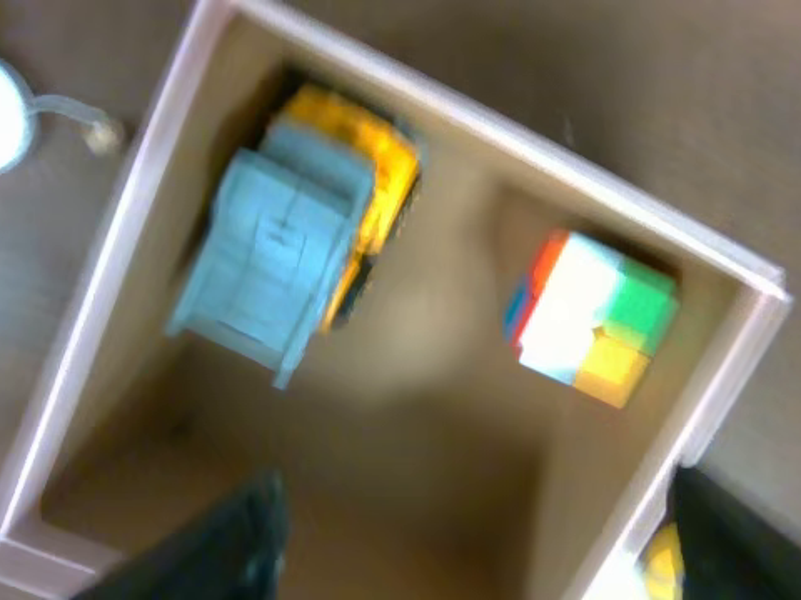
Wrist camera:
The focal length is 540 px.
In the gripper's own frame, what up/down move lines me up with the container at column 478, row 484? Down 12.1 cm
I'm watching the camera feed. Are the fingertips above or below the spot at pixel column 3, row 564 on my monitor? Above
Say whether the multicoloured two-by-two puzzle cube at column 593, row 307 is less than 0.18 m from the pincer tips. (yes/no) Yes
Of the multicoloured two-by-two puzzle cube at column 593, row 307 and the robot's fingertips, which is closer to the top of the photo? The multicoloured two-by-two puzzle cube at column 593, row 307
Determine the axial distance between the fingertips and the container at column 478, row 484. 13.0 cm
